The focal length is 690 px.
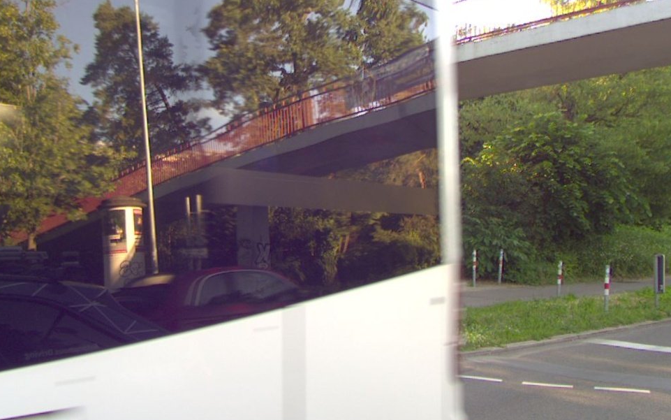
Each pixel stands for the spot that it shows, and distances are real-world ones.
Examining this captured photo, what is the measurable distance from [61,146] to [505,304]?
12999 mm

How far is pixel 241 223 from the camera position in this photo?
2.00 metres

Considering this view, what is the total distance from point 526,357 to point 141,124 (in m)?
8.08

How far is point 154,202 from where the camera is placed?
5.72 feet

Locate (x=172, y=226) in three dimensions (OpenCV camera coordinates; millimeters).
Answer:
(-439, 42, 1812)

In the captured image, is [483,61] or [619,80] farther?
[619,80]

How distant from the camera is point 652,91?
24.3 m

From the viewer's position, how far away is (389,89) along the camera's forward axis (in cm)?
1962

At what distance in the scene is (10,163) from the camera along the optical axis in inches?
61.3

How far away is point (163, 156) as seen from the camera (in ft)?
6.26

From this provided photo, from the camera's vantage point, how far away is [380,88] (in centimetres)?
1963

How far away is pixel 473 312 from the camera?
11865mm

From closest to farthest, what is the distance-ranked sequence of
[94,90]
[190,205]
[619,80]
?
[94,90], [190,205], [619,80]

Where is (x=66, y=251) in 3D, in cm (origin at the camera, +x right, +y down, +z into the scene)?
(-63, 9, 155)

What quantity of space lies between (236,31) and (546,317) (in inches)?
445

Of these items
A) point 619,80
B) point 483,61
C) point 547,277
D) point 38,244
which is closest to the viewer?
point 38,244

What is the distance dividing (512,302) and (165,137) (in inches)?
524

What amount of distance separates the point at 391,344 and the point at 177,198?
24.0 ft

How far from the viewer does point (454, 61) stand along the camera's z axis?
3034mm

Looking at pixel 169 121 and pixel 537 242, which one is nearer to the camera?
pixel 169 121

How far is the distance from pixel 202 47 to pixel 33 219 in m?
1.58

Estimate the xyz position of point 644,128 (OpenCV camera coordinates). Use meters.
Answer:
(9.62, -2.45, 23.95)

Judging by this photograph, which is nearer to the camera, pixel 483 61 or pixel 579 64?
pixel 483 61
